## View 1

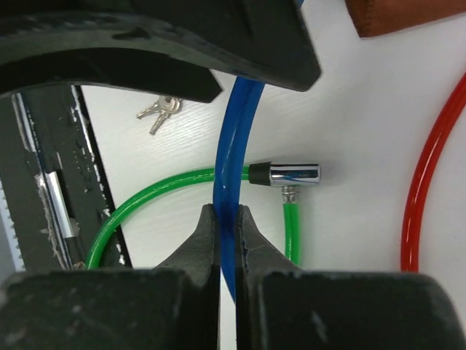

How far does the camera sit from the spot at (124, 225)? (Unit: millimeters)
306mm
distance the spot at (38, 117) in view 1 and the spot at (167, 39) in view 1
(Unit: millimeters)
308mm
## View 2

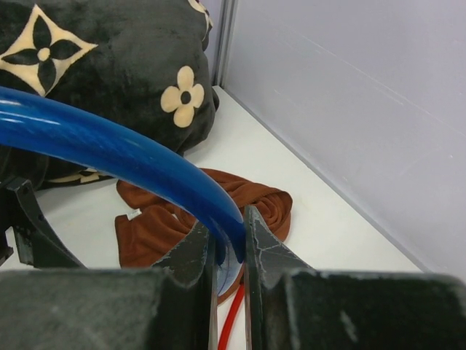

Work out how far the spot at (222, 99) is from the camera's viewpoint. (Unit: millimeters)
868mm
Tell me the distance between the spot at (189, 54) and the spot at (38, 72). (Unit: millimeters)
261mm
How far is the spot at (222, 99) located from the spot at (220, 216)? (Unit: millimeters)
800mm
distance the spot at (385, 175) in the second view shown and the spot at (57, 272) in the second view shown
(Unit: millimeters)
662mm
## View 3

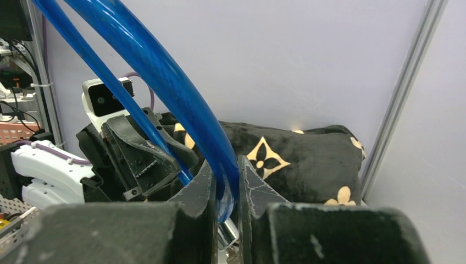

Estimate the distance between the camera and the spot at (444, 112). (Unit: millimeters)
613mm
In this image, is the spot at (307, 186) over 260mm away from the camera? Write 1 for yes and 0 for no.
1
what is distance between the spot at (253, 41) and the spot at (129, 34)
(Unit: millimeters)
619mm
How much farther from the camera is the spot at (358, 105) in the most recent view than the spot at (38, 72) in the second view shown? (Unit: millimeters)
301mm
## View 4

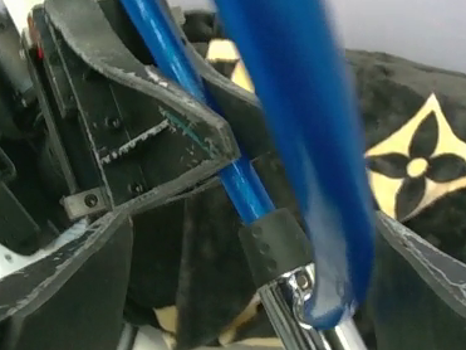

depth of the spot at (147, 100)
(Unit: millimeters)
216mm
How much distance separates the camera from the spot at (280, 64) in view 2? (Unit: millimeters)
739mm
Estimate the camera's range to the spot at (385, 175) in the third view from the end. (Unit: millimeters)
614mm
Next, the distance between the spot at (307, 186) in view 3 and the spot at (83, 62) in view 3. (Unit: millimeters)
654mm
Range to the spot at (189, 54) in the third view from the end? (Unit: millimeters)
603mm
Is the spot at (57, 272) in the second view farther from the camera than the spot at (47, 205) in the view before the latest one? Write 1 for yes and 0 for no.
0
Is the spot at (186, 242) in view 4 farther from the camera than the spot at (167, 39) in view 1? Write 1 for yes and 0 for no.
1
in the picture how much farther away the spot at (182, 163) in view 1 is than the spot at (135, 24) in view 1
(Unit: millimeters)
222mm
